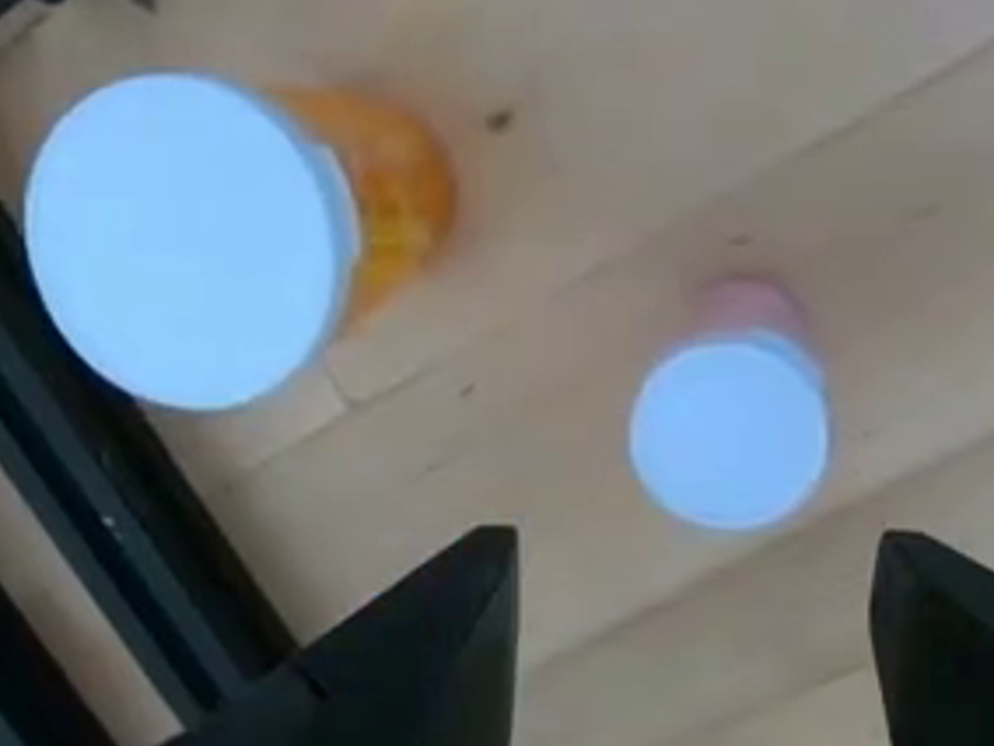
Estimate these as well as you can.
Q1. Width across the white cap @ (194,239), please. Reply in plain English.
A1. Measured across, the white cap @ (194,239) comes to 45 millimetres.

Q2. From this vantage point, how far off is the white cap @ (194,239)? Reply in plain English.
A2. The white cap @ (194,239) sits 150 millimetres from the camera.

